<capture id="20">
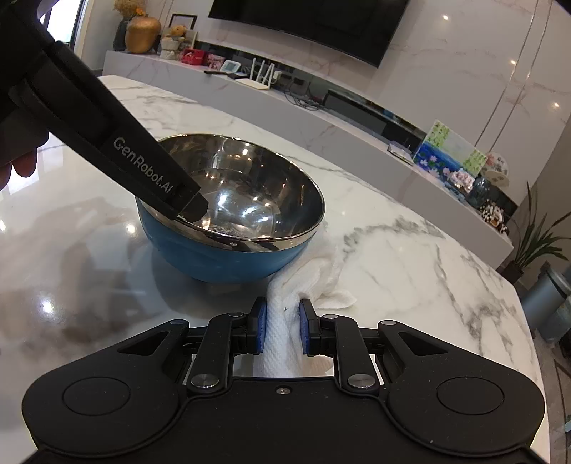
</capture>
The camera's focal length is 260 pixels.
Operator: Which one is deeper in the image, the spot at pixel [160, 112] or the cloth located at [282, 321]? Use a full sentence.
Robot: Of the cloth located at [282, 321] and the spot at pixel [160, 112], the more distant from the viewpoint is the spot at pixel [160, 112].
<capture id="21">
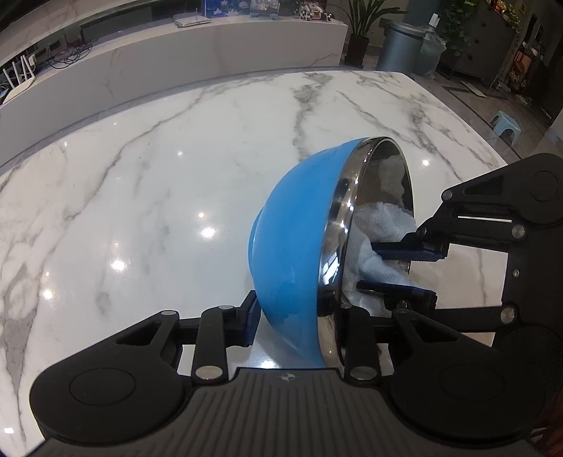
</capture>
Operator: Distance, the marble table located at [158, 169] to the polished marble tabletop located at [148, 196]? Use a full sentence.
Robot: The Euclidean distance from the marble table located at [158, 169] to the polished marble tabletop located at [148, 196] measures 35 millimetres.
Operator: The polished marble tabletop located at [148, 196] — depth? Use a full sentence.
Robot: The polished marble tabletop located at [148, 196] has a depth from the camera of 211 millimetres.
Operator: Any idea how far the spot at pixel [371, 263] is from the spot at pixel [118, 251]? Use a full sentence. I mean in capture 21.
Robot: distance from the spot at pixel [371, 263] to the spot at pixel [118, 251] is roughly 187 millimetres
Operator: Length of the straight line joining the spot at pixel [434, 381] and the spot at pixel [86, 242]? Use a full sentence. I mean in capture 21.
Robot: The vector from the spot at pixel [434, 381] to the spot at pixel [86, 242] has a length of 247 millimetres.
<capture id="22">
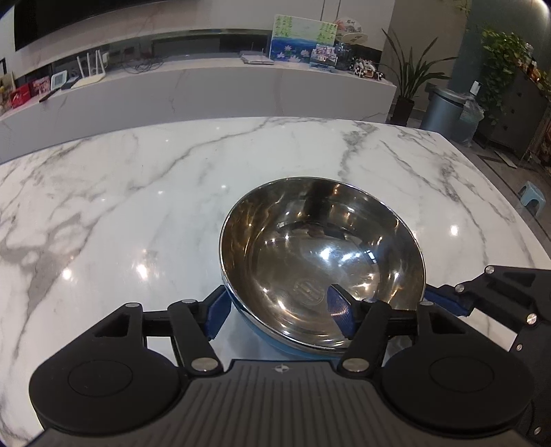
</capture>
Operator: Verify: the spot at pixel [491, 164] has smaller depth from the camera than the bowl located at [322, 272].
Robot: No.
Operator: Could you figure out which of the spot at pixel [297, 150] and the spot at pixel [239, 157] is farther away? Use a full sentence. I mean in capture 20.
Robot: Between the spot at pixel [297, 150] and the spot at pixel [239, 157], the greater distance from the camera belongs to the spot at pixel [297, 150].
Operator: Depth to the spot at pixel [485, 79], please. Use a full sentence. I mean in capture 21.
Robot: The distance between the lens and the spot at pixel [485, 79] is 1897 millimetres.
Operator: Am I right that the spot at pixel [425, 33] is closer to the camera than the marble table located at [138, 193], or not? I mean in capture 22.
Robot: No.
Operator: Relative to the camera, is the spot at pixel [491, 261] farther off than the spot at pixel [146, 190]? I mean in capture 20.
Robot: Yes.
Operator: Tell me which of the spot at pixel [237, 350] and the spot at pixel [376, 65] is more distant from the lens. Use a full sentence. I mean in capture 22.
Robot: Of the spot at pixel [237, 350] and the spot at pixel [376, 65], the more remote from the camera is the spot at pixel [376, 65].
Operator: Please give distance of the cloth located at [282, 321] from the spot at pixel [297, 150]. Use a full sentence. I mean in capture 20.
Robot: The 3D distance between the cloth located at [282, 321] and the spot at pixel [297, 150] comes to 369 millimetres.
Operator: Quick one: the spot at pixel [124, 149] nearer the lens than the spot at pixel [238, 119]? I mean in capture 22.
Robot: Yes.
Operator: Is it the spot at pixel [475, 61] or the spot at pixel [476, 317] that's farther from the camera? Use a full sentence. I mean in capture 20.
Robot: Comparing how far the spot at pixel [475, 61] and the spot at pixel [476, 317] are from the camera, the farther is the spot at pixel [475, 61].
